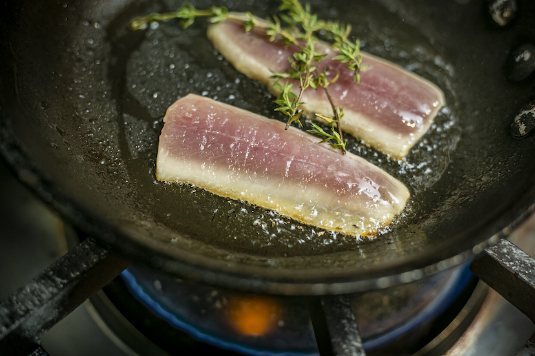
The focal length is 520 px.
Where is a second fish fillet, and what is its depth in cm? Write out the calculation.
Position in the image: (364, 104)
Endpoints: (207, 32), (430, 123)
Span in pixels = √((430 − 207)² + (123 − 32)²) = 241 px
Real span ≈ 11.8 cm
Depth = focal length × real span ÷ span in pixels = 520 × 11.8 ÷ 241 = 25.5 cm
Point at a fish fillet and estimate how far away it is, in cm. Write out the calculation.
Position in the image: (274, 168)
Endpoints: (162, 129), (400, 210)
Span in pixels = √((400 − 162)² + (210 − 129)²) = 251 px
Real span ≈ 11.2 cm
Depth = focal length × real span ÷ span in pixels = 520 × 11.2 ÷ 251 = 23.2 cm
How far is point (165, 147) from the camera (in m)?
0.234
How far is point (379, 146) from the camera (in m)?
0.252
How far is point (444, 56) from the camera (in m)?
0.286
